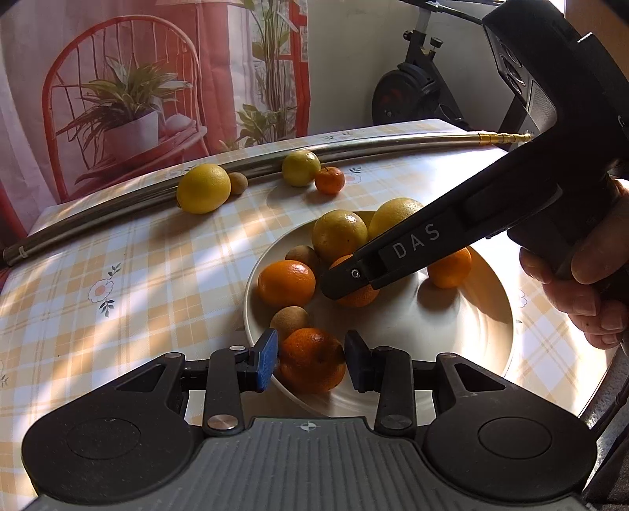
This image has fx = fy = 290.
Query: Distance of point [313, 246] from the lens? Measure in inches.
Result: around 9.2 in
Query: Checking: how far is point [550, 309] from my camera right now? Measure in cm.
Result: around 20.5 cm
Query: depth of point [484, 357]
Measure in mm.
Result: around 174 mm
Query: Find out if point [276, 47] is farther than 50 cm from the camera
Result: yes
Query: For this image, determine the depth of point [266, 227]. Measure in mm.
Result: around 296 mm
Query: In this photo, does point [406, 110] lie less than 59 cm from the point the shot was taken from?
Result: no
